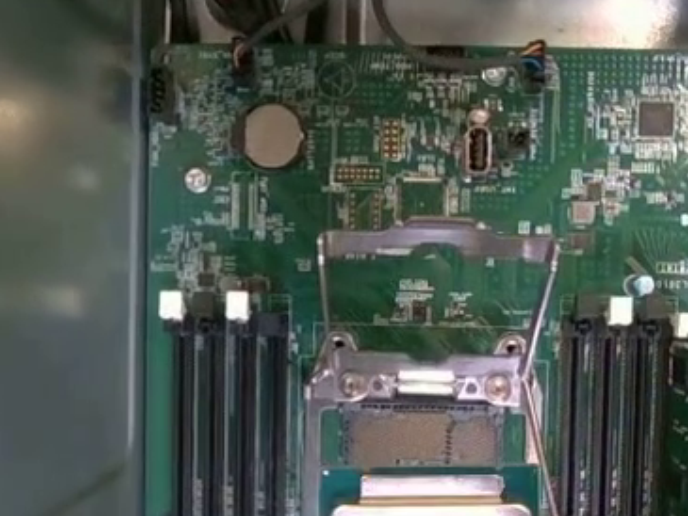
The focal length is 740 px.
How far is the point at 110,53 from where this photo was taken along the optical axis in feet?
0.726

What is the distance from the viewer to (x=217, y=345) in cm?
23.8

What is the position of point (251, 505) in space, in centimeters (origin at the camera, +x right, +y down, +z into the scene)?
(-3.0, 8.1, 23.8)

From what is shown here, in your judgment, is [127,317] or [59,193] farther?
[127,317]

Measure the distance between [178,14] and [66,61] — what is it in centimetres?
7.5

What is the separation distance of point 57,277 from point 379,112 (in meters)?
0.112

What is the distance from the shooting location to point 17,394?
6.53 inches

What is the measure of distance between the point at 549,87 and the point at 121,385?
164 mm

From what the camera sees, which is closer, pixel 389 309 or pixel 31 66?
pixel 31 66

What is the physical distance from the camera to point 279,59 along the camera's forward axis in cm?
24.5

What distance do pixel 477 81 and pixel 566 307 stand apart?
7.8 cm

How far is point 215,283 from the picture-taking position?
0.799ft

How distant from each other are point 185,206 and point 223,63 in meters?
0.048

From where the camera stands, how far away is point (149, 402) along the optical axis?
0.795 ft

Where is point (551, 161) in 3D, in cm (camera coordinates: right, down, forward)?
(6.6, -3.1, 23.7)

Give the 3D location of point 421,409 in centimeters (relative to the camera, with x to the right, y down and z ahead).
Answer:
(2.4, 4.8, 23.1)

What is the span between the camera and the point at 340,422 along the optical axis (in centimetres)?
23.6

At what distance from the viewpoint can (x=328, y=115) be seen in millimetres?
243

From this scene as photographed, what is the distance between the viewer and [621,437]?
22.8 cm

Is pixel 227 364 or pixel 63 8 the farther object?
pixel 227 364

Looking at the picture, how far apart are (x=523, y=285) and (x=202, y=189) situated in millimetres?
108
